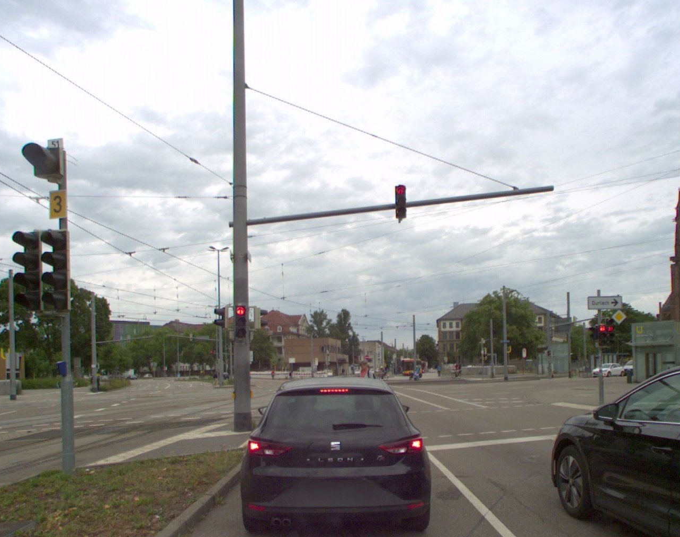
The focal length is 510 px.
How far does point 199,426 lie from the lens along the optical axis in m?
14.4

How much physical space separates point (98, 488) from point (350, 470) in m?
3.83

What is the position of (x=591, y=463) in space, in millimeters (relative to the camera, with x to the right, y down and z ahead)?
(2333, 1777, 4549)

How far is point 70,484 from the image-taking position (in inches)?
243

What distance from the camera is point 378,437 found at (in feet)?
13.7

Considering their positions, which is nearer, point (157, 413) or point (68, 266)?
point (68, 266)

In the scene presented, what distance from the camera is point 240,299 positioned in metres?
13.1

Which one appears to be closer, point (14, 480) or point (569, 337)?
point (14, 480)

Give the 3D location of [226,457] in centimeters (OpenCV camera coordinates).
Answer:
(-183, 300, 784)

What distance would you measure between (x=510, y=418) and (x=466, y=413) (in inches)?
80.4

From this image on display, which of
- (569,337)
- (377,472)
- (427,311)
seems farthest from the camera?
(569,337)

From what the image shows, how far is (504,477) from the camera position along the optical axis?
22.3ft

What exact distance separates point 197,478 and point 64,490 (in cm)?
160

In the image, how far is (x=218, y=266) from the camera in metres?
54.5

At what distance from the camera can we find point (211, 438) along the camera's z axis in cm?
1119

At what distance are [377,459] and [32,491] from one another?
4818mm

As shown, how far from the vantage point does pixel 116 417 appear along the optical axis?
18935 mm

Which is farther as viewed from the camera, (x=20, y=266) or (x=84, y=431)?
(x=84, y=431)

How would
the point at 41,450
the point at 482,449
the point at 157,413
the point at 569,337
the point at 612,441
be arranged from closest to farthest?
the point at 612,441
the point at 482,449
the point at 41,450
the point at 157,413
the point at 569,337

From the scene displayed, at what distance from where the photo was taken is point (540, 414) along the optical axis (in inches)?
674

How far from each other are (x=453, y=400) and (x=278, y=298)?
10.6 metres

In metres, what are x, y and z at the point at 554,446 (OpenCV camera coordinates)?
(2.38, 1.95, 5.49)

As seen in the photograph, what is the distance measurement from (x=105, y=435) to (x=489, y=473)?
34.0ft
